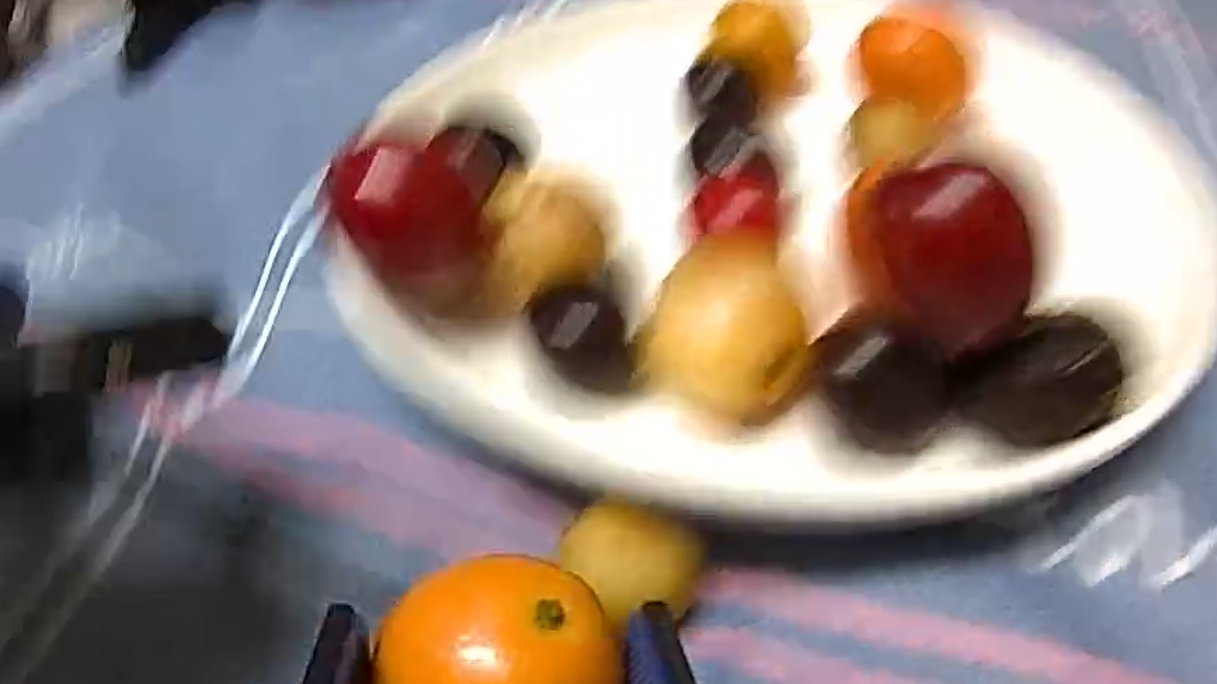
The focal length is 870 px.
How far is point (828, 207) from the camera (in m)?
0.242
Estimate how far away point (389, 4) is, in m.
0.442
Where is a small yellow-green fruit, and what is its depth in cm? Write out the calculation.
Position in the image: (629, 555)
Endpoints: (584, 508), (686, 610)
Span in pixels = sqrt((686 - 584)**2 + (610 - 508)**2) = 144 px
True span ~ 2.7 cm
Distance from the camera = focal length * true span / span in pixels = 870 * 2.7 / 144 = 16.3 cm
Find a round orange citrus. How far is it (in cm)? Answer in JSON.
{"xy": [496, 681], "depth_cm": 11.3}
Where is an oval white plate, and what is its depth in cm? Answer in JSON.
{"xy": [1176, 392], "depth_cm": 13.8}
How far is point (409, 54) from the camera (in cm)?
38.6
